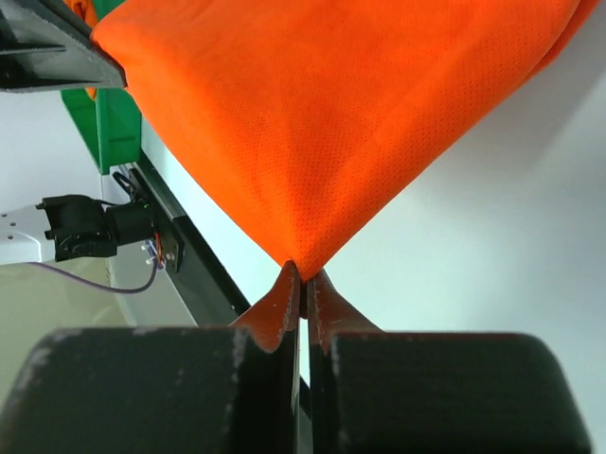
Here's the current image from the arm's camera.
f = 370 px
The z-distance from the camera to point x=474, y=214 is 20.3 cm.
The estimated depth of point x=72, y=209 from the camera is 50.3 cm.
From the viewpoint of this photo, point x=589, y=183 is 16.0 cm away.
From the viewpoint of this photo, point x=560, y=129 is 16.4 cm away.
